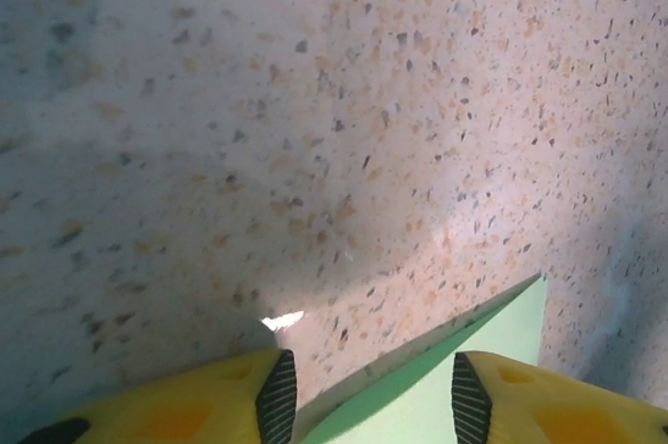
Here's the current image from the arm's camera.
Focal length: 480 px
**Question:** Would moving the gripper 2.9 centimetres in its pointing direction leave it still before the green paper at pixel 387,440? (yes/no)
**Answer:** no

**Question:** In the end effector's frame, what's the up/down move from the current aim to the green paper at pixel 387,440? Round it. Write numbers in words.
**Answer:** down: four centimetres

